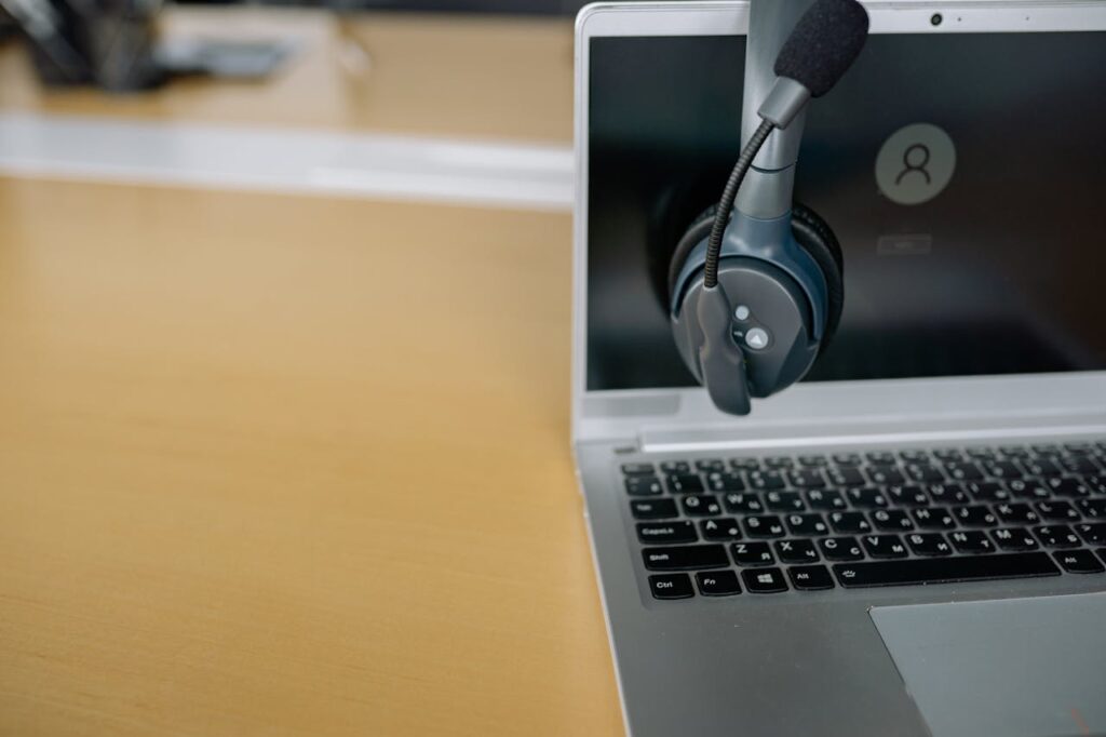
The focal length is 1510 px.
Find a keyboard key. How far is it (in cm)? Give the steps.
Position in the image: (943, 570)
Edges: (835, 574), (1054, 563)
Size in pixels = sqrt((1054 - 835)^2 + (574 - 563)^2) = 219 px
True size ≈ 9.2 cm
Distance from the camera = focal length * true size / size in pixels = 1510 * 9.2 / 219 = 63.4 cm
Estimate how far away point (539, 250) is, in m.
0.919
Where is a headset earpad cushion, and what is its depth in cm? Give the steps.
Position in the image: (803, 236)
Edges: (684, 236), (843, 269)
Size in pixels = sqrt((843 - 684)^2 + (269 - 236)^2) = 162 px
True size ≈ 7.2 cm
Distance from the camera = focal length * true size / size in pixels = 1510 * 7.2 / 162 = 67.1 cm
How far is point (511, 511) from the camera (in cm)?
68.7
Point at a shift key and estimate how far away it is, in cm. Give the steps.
Position in the image: (685, 558)
Edges: (643, 558), (726, 557)
Size in pixels = sqrt((726 - 643)^2 + (558 - 557)^2) = 83 px
True size ≈ 3.5 cm
Distance from the camera = focal length * true size / size in pixels = 1510 * 3.5 / 83 = 63.7 cm
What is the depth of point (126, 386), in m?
0.769
